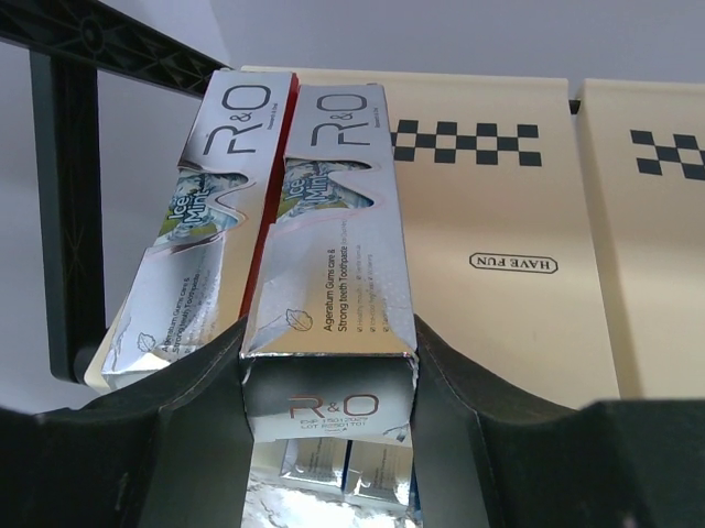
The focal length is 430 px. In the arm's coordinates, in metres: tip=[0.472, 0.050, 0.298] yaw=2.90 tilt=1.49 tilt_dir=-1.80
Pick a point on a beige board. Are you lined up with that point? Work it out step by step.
Beige board: at (647, 202)
Spot straight below the gripper: (337, 323)
Offset right in the picture ≈ 0.160 m
Offset up in the picture ≈ 0.091 m
Picture right, in the arm's axes = (cos(yaw), sin(yaw)) = (cos(2.90), sin(2.90)) = (-0.971, 0.239)
Picture up, in the arm's axes = (-sin(yaw), cos(yaw)) = (-0.239, -0.971)
Move = offset right · picture right + offset up · picture up = 0.160 · (-0.971, 0.239) + 0.091 · (-0.239, -0.971) = (-0.177, -0.050) m
Target = tip + move = (0.472, 0.050) + (-0.177, -0.050) = (0.295, 0.000) m
Length of the move = √((-0.177)² + (-0.050)²) = 0.184 m
Lined up (within 0.02 m)? 0.184 ≥ 0.02, so no
